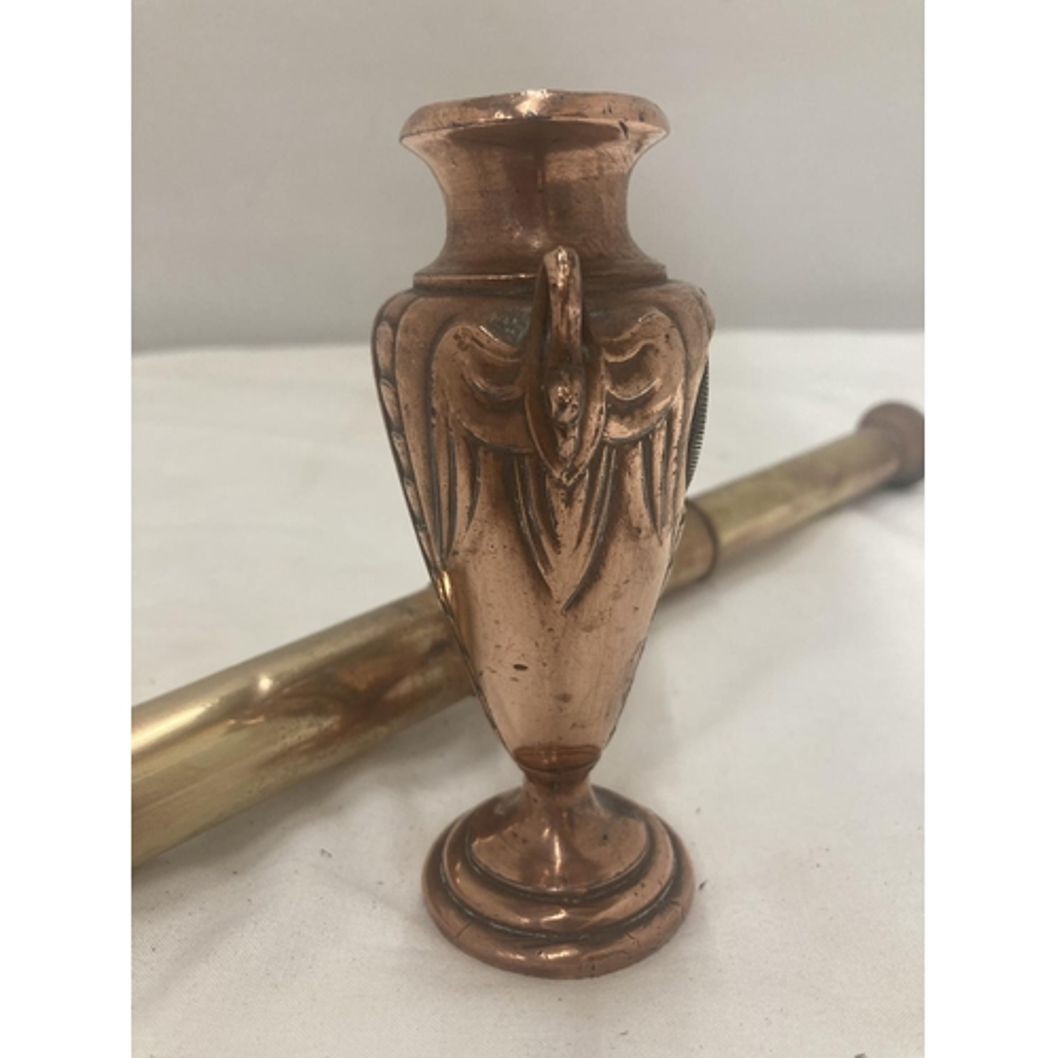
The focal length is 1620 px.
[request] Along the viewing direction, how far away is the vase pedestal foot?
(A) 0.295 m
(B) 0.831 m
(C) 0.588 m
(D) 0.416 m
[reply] A
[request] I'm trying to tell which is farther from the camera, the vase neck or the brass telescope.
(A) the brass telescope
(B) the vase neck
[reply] A
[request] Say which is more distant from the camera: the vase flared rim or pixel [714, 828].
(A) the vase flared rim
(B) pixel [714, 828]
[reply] B
